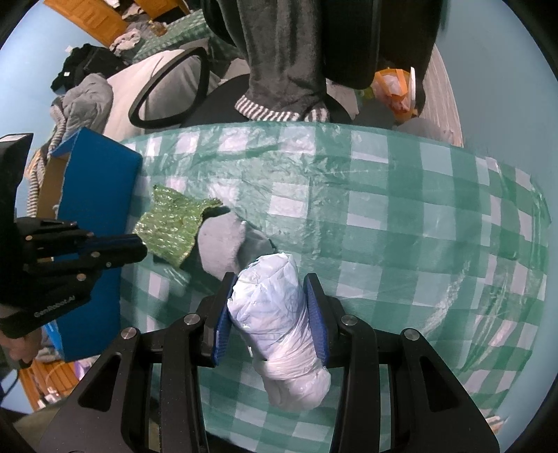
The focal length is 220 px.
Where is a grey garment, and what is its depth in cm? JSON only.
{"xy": [229, 244], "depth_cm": 15.8}
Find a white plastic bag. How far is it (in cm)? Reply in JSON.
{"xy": [268, 308], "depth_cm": 8.9}
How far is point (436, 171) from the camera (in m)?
0.151
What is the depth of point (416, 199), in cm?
15.6
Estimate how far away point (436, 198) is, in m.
0.149
